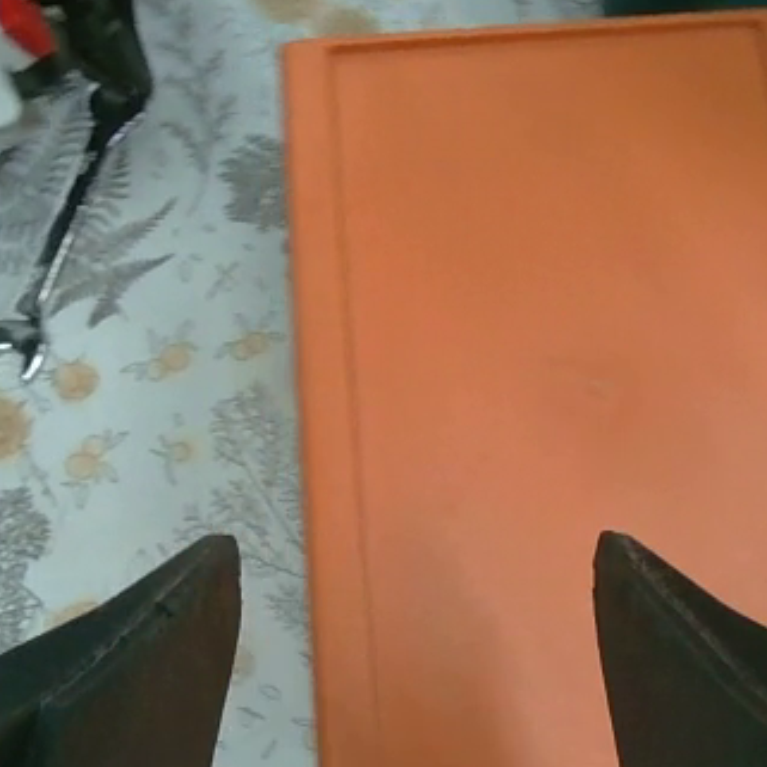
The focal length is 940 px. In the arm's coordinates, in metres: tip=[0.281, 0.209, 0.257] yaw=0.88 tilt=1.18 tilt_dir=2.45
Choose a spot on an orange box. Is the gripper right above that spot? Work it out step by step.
Orange box: at (584, 307)
Spot straight below the gripper: (414, 621)
Gap right in the picture ~ 0.046 m
Gap up in the picture ~ 0.087 m
Picture right, in the arm's axes = (cos(yaw), sin(yaw)) = (cos(0.88), sin(0.88)) = (0.637, 0.771)
Picture up, in the arm's axes = (-sin(yaw), cos(yaw)) = (-0.771, 0.637)
Move = gap right * picture right + gap up * picture up = 0.046 * (0.637, 0.771) + 0.087 * (-0.771, 0.637) = (-0.038, 0.091) m
Goal = tip + move = (0.281, 0.209) + (-0.038, 0.091) = (0.243, 0.300) m
Distance to move = sqrt((-0.038)**2 + 0.091**2) = 0.099 m
Lined up (within 0.02 m)? 0.099 >= 0.02, so no
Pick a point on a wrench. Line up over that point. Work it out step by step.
Wrench: at (17, 335)
Spot straight below the gripper: (414, 621)
Gap right in the picture ~ -0.177 m
Gap up in the picture ~ 0.139 m
Picture right, in the arm's axes = (cos(yaw), sin(yaw)) = (cos(0.88), sin(0.88)) = (0.637, 0.771)
Picture up, in the arm's axes = (-sin(yaw), cos(yaw)) = (-0.771, 0.637)
Move = gap right * picture right + gap up * picture up = -0.177 * (0.637, 0.771) + 0.139 * (-0.771, 0.637) = (-0.220, -0.048) m
Goal = tip + move = (0.281, 0.209) + (-0.220, -0.048) = (0.061, 0.161) m
Distance to move = sqrt((-0.220)**2 + (-0.048)**2) = 0.225 m
Lined up to begin with (within 0.02 m)? 0.225 >= 0.02, so no
